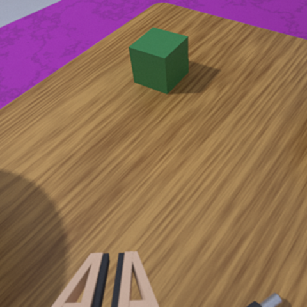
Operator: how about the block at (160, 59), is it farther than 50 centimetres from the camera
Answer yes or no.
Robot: no
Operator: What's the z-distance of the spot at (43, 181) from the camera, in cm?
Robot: around 21.9 centimetres
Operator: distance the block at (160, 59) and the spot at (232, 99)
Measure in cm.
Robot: around 6.2 centimetres
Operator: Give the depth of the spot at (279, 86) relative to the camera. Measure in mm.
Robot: around 261 millimetres
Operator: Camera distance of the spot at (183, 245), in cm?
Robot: around 18.2 centimetres
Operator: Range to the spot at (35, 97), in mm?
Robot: around 279 millimetres
